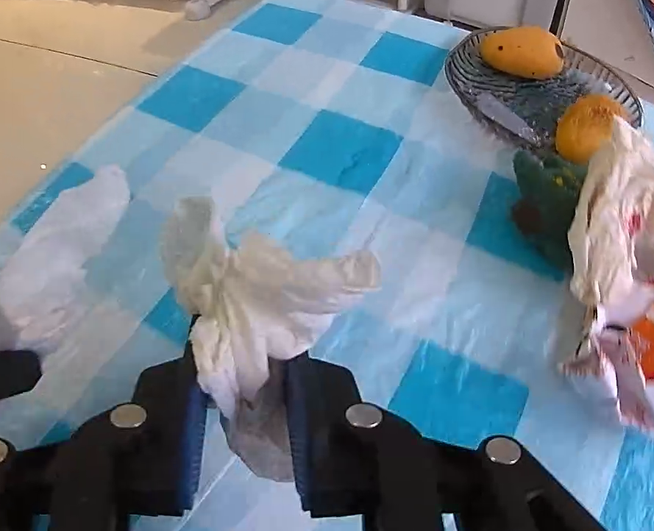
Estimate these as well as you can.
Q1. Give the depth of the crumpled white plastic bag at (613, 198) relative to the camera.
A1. Roughly 17.3 centimeters.

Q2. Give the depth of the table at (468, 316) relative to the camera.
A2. Roughly 19.7 centimeters.

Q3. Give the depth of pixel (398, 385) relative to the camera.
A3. Roughly 17.9 centimeters.

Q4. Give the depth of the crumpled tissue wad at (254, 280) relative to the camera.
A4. Roughly 10.9 centimeters.

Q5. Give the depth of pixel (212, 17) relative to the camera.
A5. Roughly 122.5 centimeters.

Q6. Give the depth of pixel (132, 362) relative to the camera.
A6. Roughly 17.8 centimeters.

